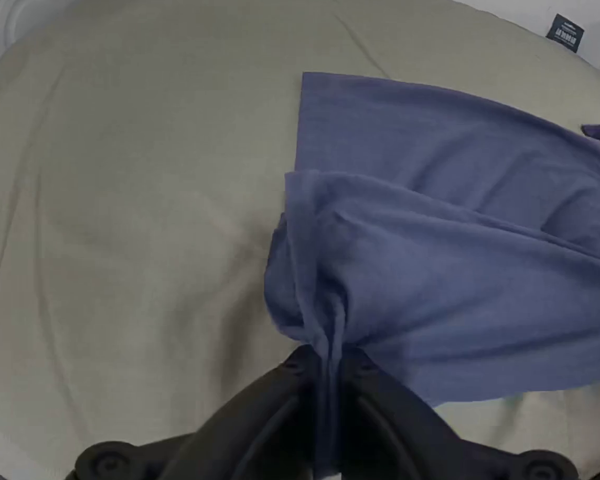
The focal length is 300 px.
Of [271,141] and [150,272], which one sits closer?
[150,272]

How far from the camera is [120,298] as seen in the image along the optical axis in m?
0.171

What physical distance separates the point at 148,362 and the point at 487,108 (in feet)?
1.193

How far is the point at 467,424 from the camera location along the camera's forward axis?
14.0cm

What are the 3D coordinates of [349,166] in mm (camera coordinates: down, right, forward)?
(-55, 36, 215)

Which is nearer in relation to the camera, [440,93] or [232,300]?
[232,300]

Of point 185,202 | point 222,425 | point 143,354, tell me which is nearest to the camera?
point 222,425

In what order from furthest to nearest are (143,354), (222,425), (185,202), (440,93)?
(440,93) → (185,202) → (143,354) → (222,425)

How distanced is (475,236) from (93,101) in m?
0.391

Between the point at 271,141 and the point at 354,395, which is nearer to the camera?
the point at 354,395

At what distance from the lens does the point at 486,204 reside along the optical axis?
194 mm

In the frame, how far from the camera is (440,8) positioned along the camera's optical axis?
0.564 metres

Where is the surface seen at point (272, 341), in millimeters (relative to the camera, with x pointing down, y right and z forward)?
(58, -16, 165)

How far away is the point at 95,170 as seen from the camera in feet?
0.710

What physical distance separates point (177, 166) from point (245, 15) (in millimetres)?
342

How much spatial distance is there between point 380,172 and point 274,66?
0.625 ft

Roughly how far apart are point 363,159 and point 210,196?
0.118 m

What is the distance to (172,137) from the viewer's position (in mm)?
236

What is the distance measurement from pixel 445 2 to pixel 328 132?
0.829 metres

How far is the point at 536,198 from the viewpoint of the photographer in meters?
0.199

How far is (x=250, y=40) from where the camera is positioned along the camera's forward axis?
332mm

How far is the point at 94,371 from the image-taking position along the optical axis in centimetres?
14.7

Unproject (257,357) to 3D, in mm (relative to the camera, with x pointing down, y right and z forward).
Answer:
(67, -25, 161)
